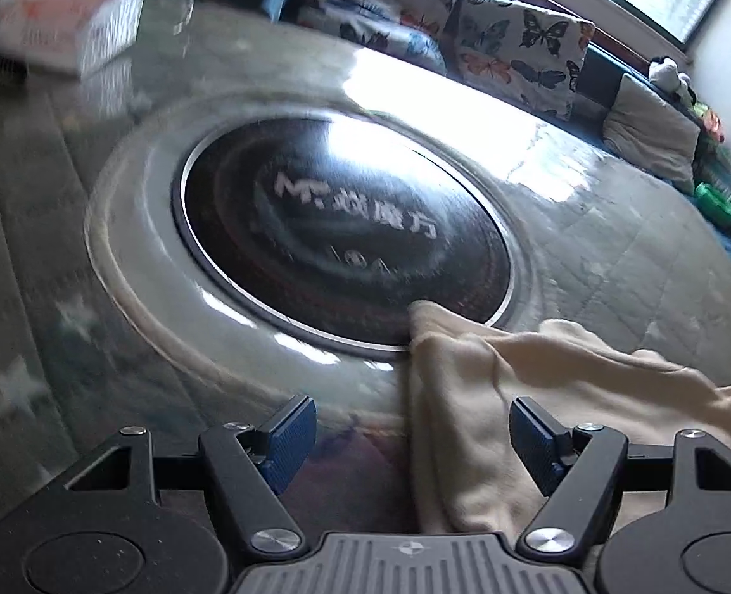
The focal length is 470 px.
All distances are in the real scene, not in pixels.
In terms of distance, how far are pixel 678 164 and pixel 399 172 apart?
7.193ft

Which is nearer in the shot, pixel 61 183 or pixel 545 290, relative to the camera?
pixel 61 183

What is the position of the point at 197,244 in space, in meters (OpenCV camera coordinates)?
(-0.088, -0.027, 0.236)

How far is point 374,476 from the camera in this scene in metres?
0.182

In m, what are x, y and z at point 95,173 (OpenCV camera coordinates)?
(-0.161, -0.071, 0.239)

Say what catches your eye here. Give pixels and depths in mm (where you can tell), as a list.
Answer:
- cream cloth (548, 399)
- bench (633, 239): 440 mm
- tissue box (69, 18): 264 mm
- round black hotplate (341, 233): 283 mm

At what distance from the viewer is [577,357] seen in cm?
21.3

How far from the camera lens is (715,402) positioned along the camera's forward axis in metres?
0.242

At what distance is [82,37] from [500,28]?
71.07 inches

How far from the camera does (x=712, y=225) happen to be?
5.612 feet

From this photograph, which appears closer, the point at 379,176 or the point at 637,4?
the point at 379,176

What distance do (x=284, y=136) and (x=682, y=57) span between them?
126.96 inches

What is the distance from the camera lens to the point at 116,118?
0.279 m

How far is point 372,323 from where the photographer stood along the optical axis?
0.243 meters

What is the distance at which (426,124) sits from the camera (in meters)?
0.436

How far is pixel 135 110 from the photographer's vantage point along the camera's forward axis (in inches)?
11.47

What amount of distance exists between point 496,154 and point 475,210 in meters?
0.126

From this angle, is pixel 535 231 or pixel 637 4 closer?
pixel 535 231
